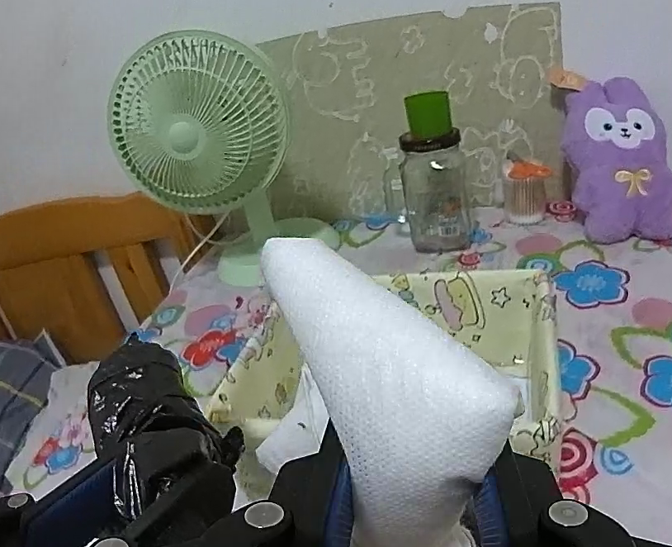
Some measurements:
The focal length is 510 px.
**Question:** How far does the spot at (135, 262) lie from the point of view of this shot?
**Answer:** 87.3 cm

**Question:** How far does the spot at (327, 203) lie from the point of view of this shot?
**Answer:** 77.0 cm

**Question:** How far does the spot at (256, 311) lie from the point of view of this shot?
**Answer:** 58.0 cm

